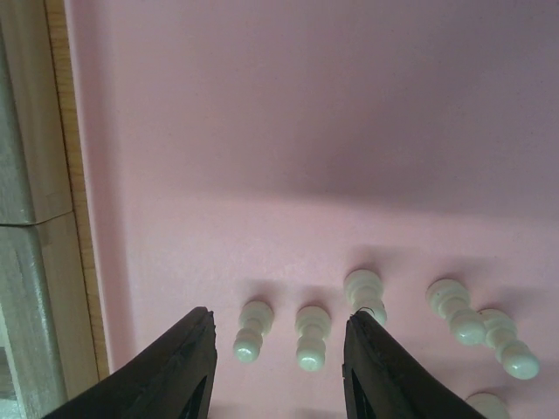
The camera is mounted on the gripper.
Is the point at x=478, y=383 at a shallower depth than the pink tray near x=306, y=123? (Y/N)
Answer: N
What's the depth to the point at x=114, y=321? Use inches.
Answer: Estimated at 6 inches.
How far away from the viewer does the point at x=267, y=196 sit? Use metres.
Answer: Around 0.14 metres.
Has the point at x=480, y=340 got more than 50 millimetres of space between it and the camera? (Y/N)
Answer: Y
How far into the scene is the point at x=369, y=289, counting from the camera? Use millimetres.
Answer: I'd say 142 millimetres.
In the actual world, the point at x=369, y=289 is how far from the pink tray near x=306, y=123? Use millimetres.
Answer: ~72 millimetres
